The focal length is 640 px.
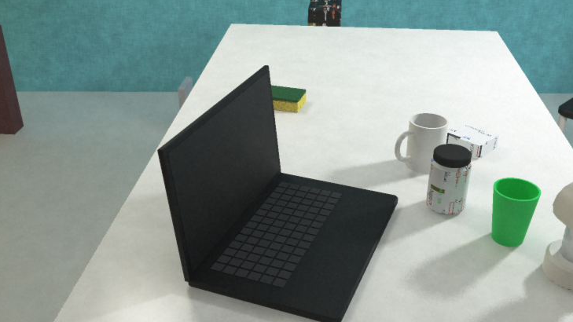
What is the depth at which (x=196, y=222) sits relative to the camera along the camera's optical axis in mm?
882

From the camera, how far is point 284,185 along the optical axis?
1.10 meters

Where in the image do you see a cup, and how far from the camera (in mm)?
[512,210], 927 mm

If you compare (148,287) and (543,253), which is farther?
(543,253)

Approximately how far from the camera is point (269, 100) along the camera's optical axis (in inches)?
42.20

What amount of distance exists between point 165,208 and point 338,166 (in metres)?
0.33

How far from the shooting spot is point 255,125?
1032 mm

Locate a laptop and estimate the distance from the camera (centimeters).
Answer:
(266, 214), 102.6 centimeters

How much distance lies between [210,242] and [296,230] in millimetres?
140

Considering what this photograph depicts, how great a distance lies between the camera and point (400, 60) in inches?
67.19

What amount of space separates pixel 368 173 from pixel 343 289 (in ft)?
1.14

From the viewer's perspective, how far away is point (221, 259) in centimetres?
92.0

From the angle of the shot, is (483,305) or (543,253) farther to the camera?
(543,253)

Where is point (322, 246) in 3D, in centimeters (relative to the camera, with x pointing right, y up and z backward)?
(5.4, -12.7, -94.9)

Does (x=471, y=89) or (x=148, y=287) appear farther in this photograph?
(x=471, y=89)

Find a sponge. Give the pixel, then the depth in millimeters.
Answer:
[288, 98], 1397 millimeters

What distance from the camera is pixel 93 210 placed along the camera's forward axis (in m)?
2.61

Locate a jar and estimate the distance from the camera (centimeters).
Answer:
[449,179], 100.5 centimeters

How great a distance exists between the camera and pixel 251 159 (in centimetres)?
102.9

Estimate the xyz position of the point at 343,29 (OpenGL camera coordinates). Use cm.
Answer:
(17.3, 40.2, -195.0)

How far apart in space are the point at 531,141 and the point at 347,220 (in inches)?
19.62
